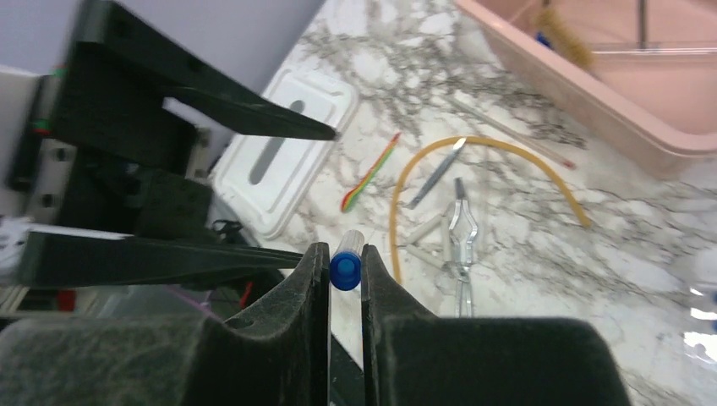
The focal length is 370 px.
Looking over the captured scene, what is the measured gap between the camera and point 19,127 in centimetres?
14.6

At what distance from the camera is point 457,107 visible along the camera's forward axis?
1.650 feet

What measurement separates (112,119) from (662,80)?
493 mm

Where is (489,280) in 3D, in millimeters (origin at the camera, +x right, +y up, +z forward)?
(149, -87, 425)

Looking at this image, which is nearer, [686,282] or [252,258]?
[252,258]

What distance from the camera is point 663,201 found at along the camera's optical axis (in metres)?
0.36

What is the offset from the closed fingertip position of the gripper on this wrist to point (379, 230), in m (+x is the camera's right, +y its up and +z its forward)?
(0.031, -0.016, 0.366)

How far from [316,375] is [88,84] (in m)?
0.15

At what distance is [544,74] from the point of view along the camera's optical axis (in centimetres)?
36.0

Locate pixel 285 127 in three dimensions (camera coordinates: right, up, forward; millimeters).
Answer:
(-42, 43, 204)

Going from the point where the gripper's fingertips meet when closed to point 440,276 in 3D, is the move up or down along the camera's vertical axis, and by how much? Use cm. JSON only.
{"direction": "down", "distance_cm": 6.9}

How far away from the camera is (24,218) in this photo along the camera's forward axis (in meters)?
0.15

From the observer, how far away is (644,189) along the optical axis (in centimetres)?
37.1

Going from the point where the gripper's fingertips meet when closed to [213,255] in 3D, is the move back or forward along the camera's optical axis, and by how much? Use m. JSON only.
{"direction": "forward", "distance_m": 0.027}

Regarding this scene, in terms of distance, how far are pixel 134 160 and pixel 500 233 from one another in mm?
378

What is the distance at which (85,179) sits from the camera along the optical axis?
16.9cm

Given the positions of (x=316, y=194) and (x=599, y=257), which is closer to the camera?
(x=599, y=257)

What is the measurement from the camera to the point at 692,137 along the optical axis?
0.24 m

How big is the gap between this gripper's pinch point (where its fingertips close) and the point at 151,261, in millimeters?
89

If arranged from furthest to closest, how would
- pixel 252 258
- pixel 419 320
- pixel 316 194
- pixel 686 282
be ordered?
pixel 316 194 → pixel 686 282 → pixel 252 258 → pixel 419 320

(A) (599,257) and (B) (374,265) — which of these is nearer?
(B) (374,265)

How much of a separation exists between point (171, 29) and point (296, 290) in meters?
0.69

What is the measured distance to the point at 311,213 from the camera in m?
0.58

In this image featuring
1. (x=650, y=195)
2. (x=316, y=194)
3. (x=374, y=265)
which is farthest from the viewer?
(x=316, y=194)

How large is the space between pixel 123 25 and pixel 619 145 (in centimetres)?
42.5

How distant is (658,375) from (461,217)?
0.24 meters

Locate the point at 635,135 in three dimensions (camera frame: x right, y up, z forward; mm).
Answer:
(230, 58, 304)
